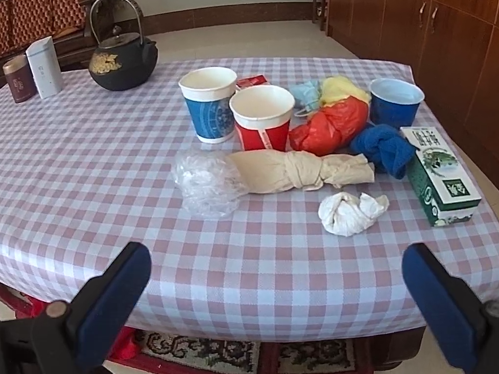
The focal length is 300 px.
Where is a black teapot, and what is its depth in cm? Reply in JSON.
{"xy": [123, 63], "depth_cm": 48.4}
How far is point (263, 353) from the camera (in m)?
0.469
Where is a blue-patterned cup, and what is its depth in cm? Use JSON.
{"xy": [209, 104], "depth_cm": 34.9}
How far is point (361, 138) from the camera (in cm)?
32.7
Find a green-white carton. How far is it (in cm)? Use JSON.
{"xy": [440, 175], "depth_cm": 28.1}
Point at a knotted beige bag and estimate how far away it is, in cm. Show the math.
Position in the image: (292, 170)
Opposite edges: (298, 151), (301, 189)
Size in pixels = √((301 − 298)² + (189 − 151)²) = 38 px
Actual size ≈ 4.0 cm
Distance from the camera = focal length × actual size / size in pixels = 300 × 4.0 / 38 = 31.6 cm
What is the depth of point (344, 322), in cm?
24.2
